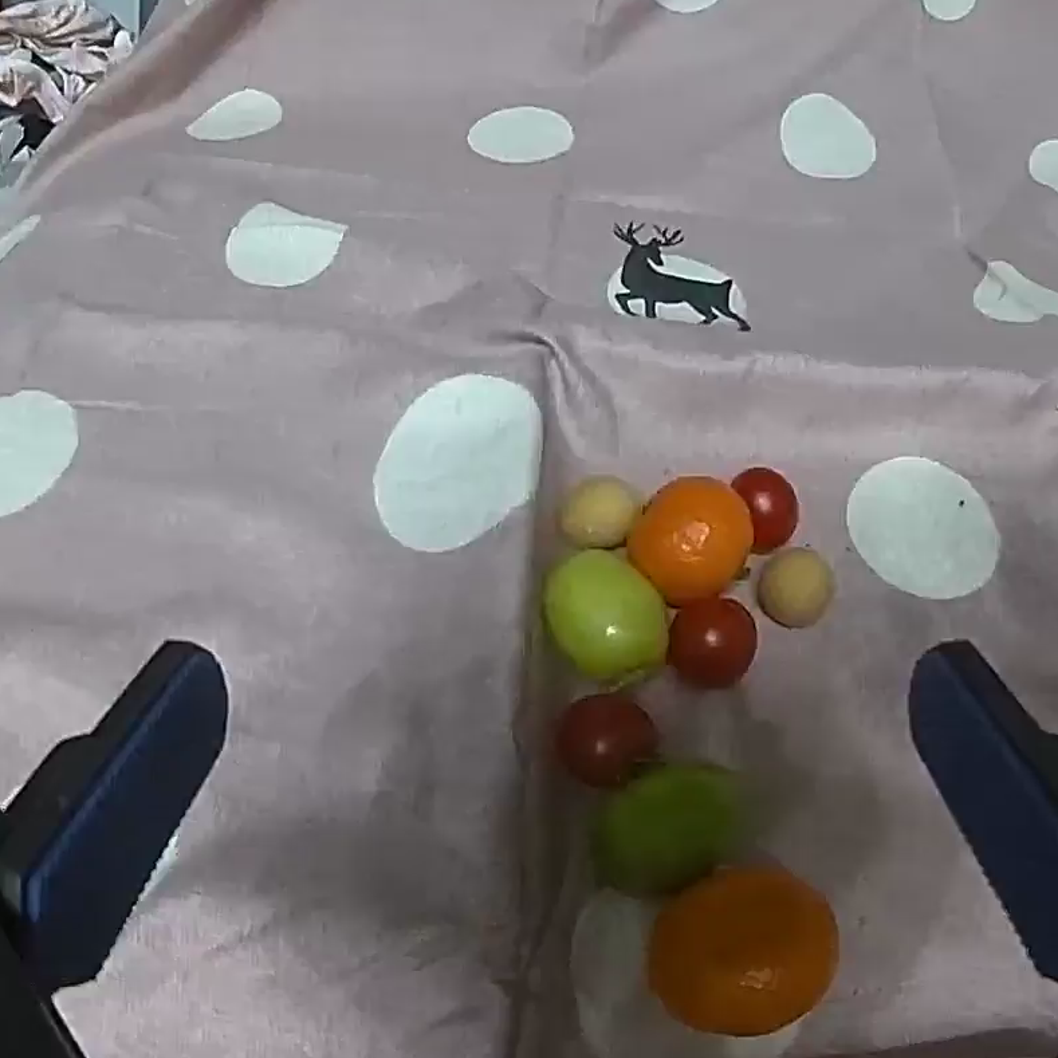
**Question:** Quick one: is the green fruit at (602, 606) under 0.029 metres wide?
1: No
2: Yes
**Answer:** 1

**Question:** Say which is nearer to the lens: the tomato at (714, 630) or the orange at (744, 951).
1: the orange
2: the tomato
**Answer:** 1

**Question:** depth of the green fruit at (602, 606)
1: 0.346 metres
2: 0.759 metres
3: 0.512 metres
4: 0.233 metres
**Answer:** 4

